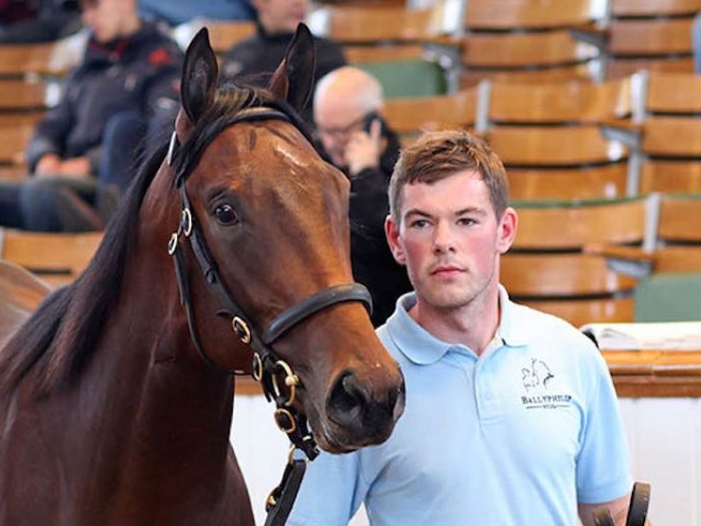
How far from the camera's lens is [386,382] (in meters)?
3.94

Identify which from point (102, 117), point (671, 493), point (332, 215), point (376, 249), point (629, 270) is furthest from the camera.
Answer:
point (102, 117)

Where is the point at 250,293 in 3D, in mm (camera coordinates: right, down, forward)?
(-144, 44, 4309)

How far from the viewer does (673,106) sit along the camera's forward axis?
12.5 meters

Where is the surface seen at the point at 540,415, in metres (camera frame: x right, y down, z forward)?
(0.29, 0.23, 4.61)

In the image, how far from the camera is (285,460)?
652 cm

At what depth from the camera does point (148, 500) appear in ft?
15.3

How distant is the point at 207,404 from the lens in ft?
15.3

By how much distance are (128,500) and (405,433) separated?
459mm

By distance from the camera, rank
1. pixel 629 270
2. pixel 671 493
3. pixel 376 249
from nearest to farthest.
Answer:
pixel 671 493 < pixel 376 249 < pixel 629 270

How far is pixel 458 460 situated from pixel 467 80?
10766 millimetres

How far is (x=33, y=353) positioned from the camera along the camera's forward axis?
5.04 metres

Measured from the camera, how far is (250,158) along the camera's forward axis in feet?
14.4

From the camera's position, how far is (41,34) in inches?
698

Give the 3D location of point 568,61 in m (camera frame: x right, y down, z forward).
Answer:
(1.07, -0.99, 14.74)

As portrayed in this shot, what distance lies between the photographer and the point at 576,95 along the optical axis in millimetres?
13202

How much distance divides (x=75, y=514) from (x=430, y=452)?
23.0 inches

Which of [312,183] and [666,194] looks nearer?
[312,183]

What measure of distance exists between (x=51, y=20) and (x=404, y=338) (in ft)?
43.5

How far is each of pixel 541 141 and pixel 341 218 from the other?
27.8 ft

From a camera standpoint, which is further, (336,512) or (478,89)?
(478,89)

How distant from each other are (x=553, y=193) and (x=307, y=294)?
8.51m
